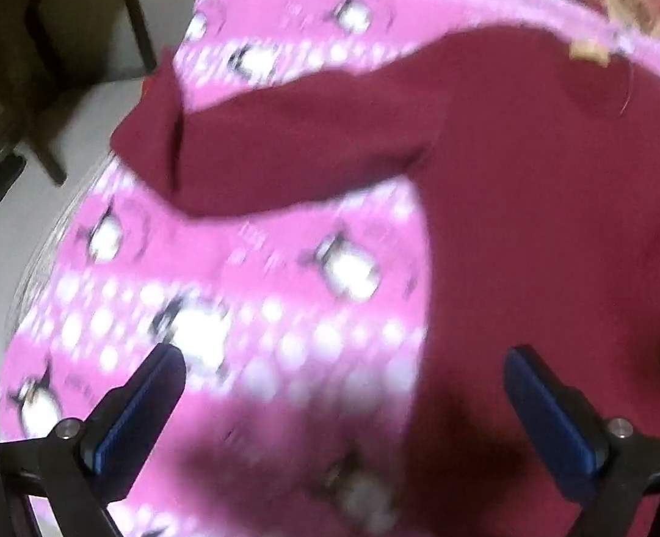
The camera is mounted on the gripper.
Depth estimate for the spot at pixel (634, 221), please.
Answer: 22.6 centimetres.
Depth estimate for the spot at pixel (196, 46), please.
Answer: 35.8 centimetres.
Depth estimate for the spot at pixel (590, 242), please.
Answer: 22.4 centimetres.
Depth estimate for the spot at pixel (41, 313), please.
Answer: 21.0 centimetres.
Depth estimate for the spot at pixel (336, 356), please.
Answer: 21.7 centimetres.
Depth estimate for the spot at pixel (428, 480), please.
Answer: 17.5 centimetres.
